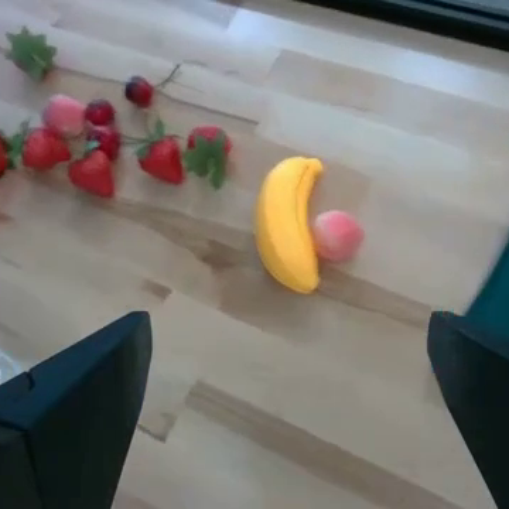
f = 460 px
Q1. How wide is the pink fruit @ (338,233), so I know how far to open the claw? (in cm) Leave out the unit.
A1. 3.2

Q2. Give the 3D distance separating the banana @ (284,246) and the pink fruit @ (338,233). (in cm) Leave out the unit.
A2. 3.4

